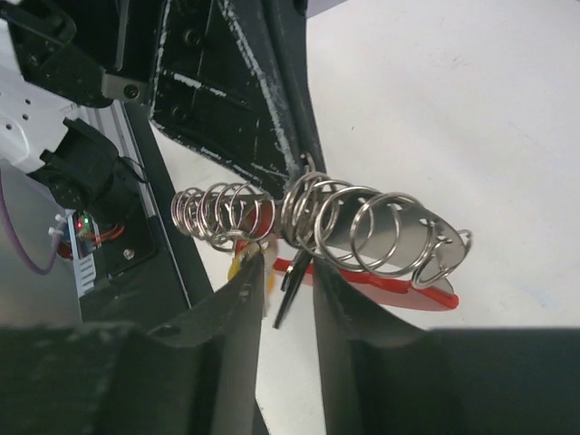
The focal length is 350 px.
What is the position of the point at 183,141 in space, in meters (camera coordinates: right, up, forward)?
(-0.045, 0.033, 0.146)

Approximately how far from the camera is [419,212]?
0.111 meters

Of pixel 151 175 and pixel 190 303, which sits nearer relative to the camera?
pixel 190 303

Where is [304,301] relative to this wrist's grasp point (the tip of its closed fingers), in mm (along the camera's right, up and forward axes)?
(17, -72, 251)

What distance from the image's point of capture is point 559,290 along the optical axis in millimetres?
357

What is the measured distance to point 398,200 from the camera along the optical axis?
0.355ft

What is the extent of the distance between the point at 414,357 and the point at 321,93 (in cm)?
57.7

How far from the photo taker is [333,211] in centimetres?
11.1

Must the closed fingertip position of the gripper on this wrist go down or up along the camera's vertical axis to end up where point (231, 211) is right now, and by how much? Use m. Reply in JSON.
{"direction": "up", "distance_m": 0.022}

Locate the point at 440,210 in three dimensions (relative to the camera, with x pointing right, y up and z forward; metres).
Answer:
(0.181, 0.014, 0.427)

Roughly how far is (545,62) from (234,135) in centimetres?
58.7

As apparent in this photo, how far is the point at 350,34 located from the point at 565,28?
1.095 ft

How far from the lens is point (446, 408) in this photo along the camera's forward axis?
32mm

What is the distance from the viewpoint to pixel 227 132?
0.138m

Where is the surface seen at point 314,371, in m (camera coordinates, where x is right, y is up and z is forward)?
(0.023, -0.153, 0.362)

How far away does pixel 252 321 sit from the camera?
10.1 centimetres

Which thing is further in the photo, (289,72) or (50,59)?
(50,59)

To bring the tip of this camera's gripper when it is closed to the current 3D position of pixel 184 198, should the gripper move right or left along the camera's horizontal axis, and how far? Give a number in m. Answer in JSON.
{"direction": "left", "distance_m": 0.049}

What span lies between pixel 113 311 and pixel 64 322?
0.068 metres

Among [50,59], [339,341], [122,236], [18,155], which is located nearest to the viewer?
[339,341]

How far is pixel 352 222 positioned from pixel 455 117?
462 mm

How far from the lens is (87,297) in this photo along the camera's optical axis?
449 millimetres

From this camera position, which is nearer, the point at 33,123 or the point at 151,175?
the point at 33,123

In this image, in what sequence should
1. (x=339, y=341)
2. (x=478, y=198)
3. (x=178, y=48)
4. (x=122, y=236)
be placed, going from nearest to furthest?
(x=339, y=341), (x=178, y=48), (x=478, y=198), (x=122, y=236)

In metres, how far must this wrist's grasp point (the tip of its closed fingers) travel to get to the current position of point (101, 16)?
0.190

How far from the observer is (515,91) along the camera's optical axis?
499 mm

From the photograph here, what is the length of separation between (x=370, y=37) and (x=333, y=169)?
0.988 feet
